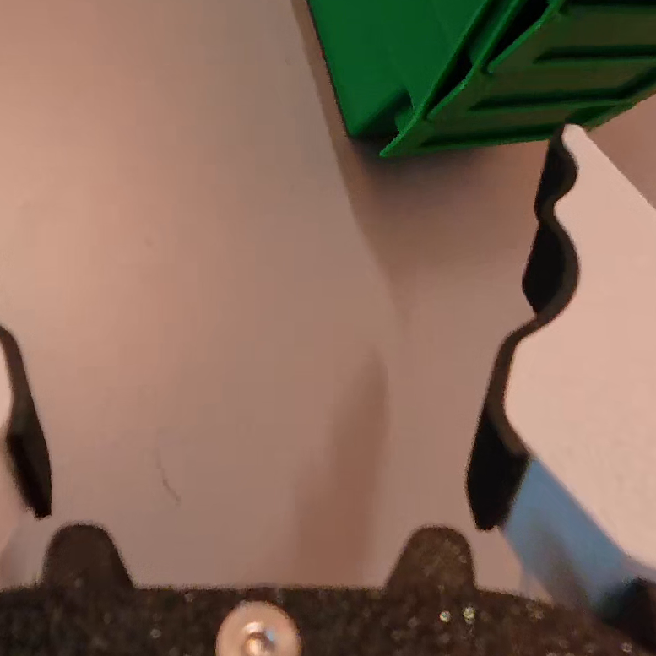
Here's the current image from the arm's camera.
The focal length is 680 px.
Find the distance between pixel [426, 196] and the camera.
26.1cm

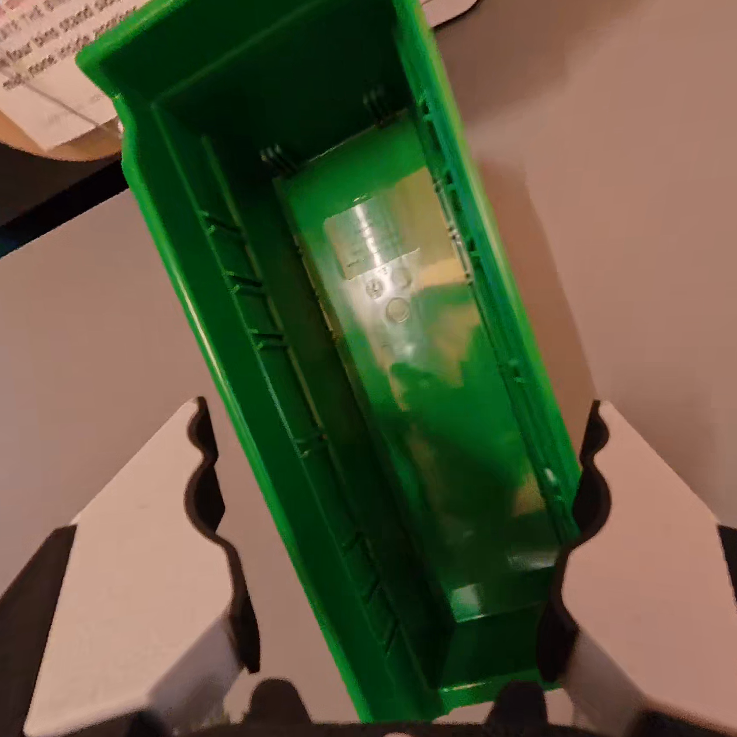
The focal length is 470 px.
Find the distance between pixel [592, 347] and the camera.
31.1cm

